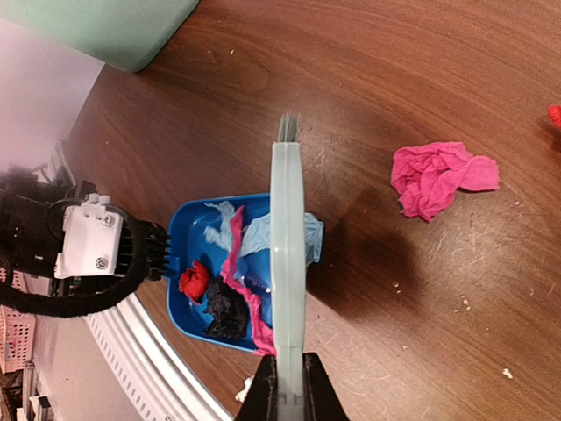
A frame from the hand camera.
Give me the depth of the spot at [476, 30].
a: 17.6 cm
b: 59.2 cm
c: 32.3 cm
a
Work out how far the spot at [329, 39] is from the camera's viewpoint.
a: 5.5 cm
b: 11.5 cm
c: 23.8 cm
d: 49.6 cm
c
Is the distance from the camera to the spot at [385, 139] greater than the distance to the spot at [290, 333]?
a: Yes
b: No
a
